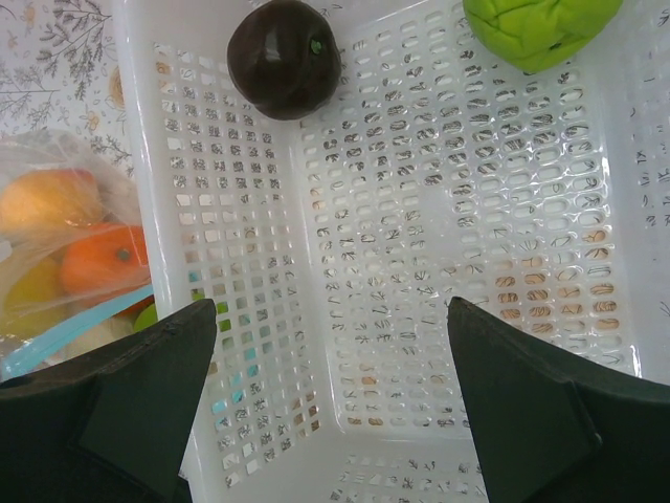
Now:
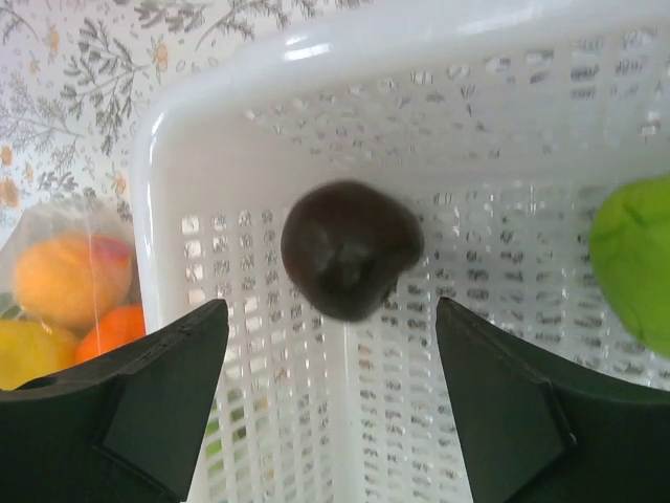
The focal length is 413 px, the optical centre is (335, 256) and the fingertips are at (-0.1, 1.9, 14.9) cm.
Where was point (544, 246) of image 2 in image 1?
[435, 56]
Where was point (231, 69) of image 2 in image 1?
out of view
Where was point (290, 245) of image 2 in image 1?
[234, 56]
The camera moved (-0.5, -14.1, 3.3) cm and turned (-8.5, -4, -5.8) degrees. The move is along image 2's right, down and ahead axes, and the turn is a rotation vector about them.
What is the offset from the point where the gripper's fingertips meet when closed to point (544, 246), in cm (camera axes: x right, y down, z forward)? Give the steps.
Match in image 1: (435, 56)
Lens distortion: small
Without the rotation = (435, 56) rotated by (8.5, 4, 5.8) degrees = (502, -17)
Parallax in y = -17 - 246 = -263 px
Pixels from centre = -17 - 256 = -273 px
Depth = (focal length * move down - pixels from centre * move ahead) / parallax = (413 * (-14.1) - (-273) * 3.3) / (-263) = (-5823.3 - (-900.9)) / (-263) = -4922.4 / (-263) = 18.7 cm
Right of the camera = (x - centre x) * depth / focal length = (544 - 335) * 18.7 / 413 = 9.5 cm
Down from the camera = (y - centre y) * depth / focal length = (246 - 256) * 18.7 / 413 = -0.5 cm
Offset = (right, down, depth) - fingertips = (9.5, -0.5, 18.7) - (-0.1, 1.9, 14.9) = (9.6, -2.4, 3.8) cm
Between the fingers? no
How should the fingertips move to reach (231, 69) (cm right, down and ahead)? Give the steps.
Match in image 1: out of view, so can't triangulate
Depth by eye ~ 13.2 cm
Right of the camera = (x - centre x) * depth / focal length = (231 - 335) * 13.2 / 413 = -3.3 cm
Down from the camera = (y - centre y) * depth / focal length = (69 - 256) * 13.2 / 413 = -6.0 cm
Offset = (right, down, depth) - fingertips = (-3.3, -6.0, 13.2) - (-0.1, 1.9, 14.9) = (-3.2, -7.9, -1.7) cm
Between the fingers? no
